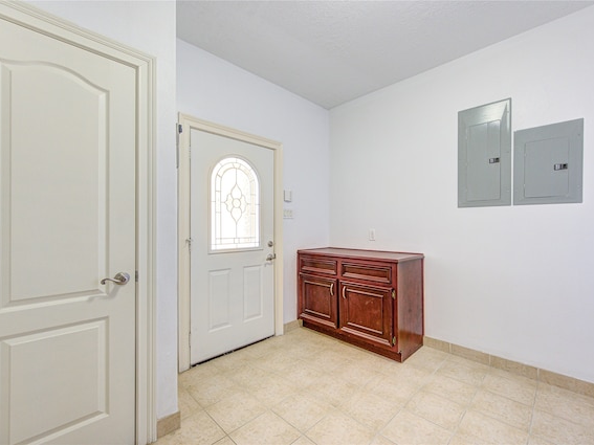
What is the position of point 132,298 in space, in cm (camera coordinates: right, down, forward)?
(-87, 40, 152)

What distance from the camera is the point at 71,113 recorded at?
1364 millimetres

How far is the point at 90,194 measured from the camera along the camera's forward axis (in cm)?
141

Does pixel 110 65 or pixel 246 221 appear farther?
pixel 246 221

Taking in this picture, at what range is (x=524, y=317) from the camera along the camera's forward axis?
2.23 meters

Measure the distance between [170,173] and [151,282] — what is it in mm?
612

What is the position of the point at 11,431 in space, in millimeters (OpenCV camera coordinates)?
(-1211, 887, 1228)

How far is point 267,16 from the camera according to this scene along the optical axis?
6.76ft

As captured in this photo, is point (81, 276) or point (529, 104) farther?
point (529, 104)

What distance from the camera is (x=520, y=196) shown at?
2.23m

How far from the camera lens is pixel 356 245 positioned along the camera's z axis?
11.0 feet

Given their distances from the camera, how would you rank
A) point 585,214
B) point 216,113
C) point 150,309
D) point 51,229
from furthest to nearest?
point 216,113 > point 585,214 > point 150,309 > point 51,229

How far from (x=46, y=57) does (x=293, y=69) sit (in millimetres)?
1970

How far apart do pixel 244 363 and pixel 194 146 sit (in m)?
1.88

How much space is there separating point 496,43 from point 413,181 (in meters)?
1.27

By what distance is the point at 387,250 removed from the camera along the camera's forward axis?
3.07 m

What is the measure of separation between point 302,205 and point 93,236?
218 cm

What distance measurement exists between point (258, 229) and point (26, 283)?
180 cm

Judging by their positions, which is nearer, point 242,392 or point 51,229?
point 51,229

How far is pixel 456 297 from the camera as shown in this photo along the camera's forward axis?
2588mm

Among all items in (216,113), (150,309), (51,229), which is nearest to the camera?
(51,229)

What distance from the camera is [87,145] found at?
1.40 meters

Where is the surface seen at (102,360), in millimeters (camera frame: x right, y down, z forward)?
(-969, 688, 1439)
